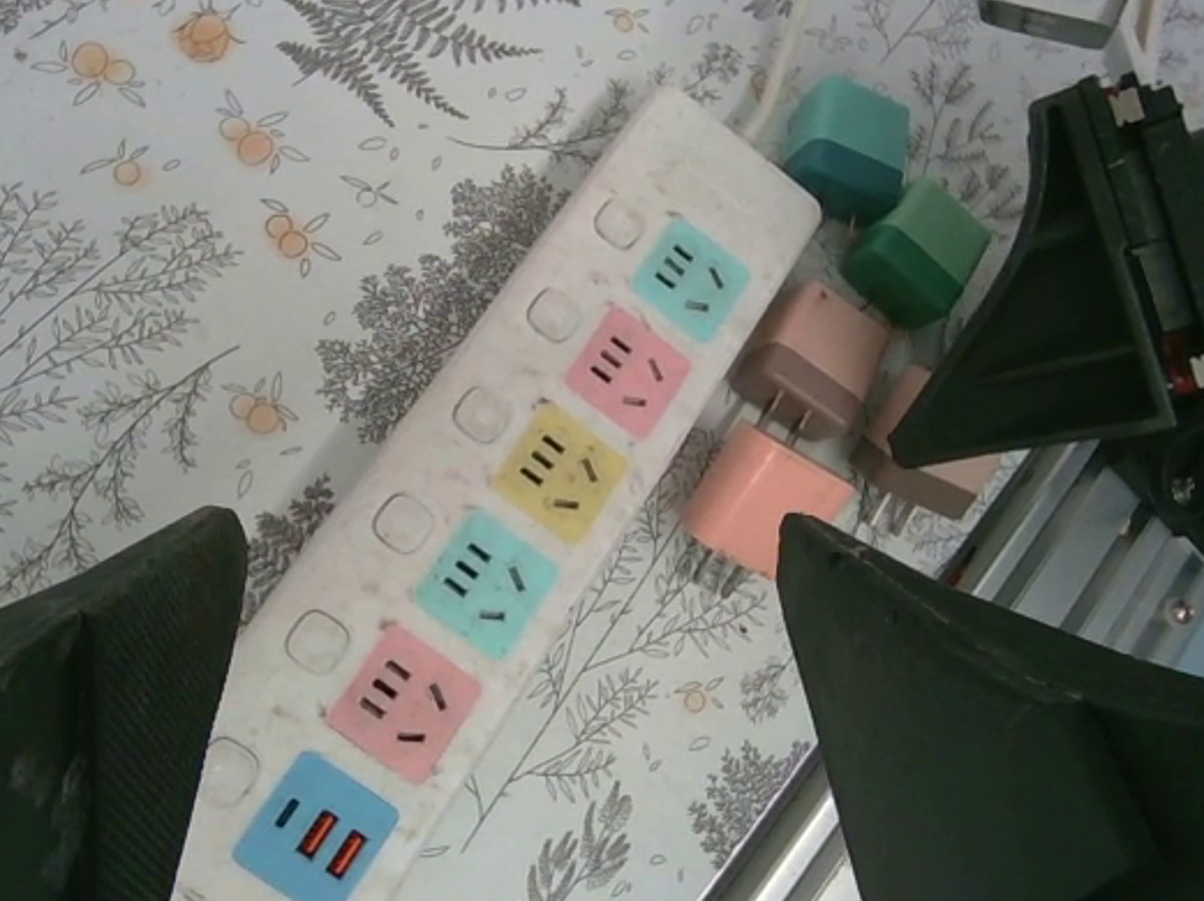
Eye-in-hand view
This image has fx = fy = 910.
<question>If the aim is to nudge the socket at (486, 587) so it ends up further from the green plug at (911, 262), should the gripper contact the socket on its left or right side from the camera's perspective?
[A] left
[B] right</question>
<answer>B</answer>
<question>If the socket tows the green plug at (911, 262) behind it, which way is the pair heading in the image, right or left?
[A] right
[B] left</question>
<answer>B</answer>
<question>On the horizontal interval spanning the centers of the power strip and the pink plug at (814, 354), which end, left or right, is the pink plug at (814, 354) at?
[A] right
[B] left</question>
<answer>A</answer>
